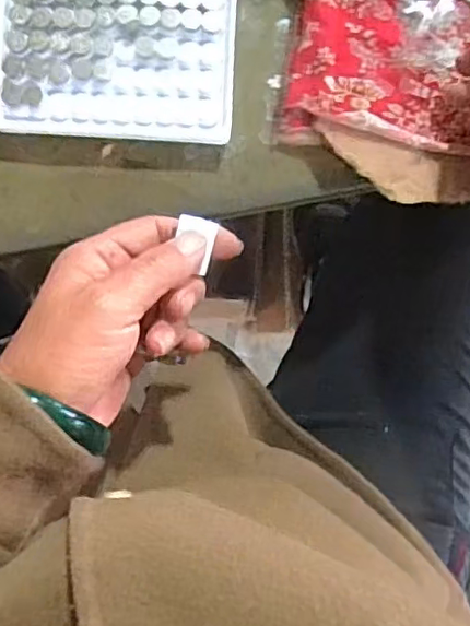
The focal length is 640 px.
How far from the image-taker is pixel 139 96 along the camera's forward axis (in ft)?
1.145

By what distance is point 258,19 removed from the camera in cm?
36.4

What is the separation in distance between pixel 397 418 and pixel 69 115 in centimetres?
28.0

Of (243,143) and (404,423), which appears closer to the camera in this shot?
(243,143)

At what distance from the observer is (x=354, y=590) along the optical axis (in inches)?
7.61

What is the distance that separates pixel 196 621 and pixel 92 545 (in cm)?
4.3

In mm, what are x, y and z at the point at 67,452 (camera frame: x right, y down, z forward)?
(-70, 58, 266)

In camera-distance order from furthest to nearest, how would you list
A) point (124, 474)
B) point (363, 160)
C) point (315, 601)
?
point (124, 474)
point (363, 160)
point (315, 601)

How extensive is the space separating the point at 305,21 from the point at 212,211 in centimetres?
11.8

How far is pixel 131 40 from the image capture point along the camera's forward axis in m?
0.344

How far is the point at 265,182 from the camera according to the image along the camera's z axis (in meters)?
0.362

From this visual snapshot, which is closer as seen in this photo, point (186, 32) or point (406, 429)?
point (186, 32)

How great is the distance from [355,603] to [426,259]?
0.916 ft

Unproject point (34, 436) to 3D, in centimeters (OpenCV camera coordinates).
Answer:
(-8.0, 4.9, 25.5)

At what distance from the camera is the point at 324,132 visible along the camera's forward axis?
1.131 feet

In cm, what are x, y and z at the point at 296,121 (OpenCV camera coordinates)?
(3.5, -10.8, 35.6)

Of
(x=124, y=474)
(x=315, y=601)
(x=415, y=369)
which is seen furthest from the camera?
(x=415, y=369)

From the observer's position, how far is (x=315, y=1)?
0.347 meters

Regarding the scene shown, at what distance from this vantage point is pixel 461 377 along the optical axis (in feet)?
1.404

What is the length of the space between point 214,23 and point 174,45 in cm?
2.5

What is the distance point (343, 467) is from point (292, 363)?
10.3 cm

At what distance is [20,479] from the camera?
26.5 centimetres

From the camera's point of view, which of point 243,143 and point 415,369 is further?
point 415,369
